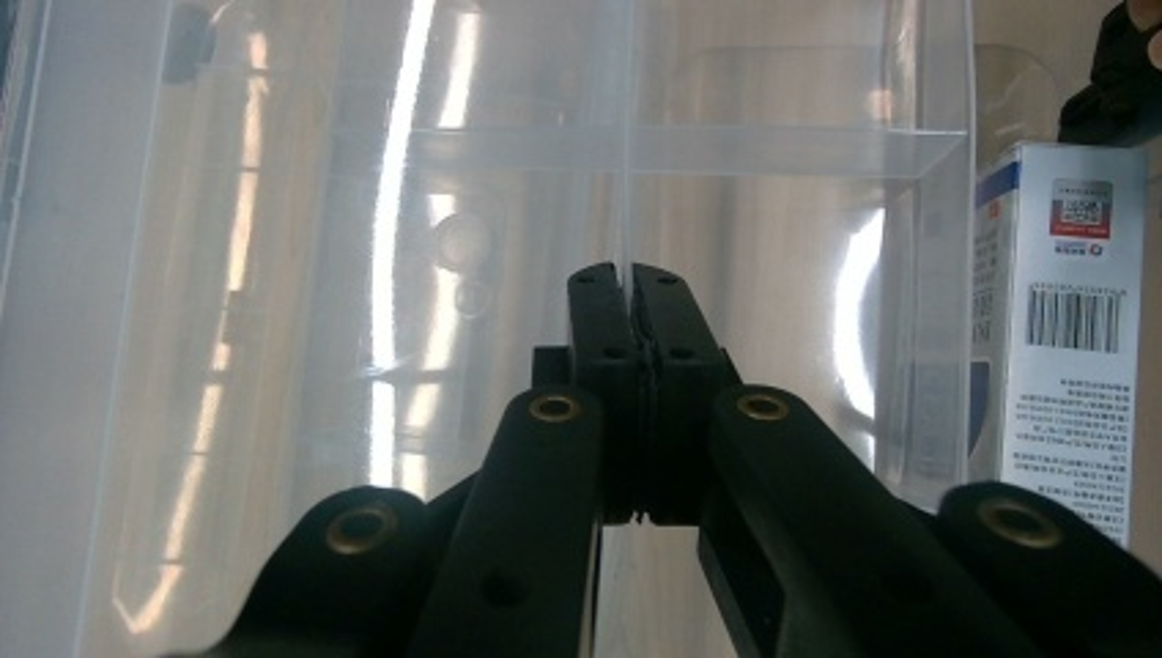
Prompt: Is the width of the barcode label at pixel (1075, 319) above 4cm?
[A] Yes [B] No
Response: B

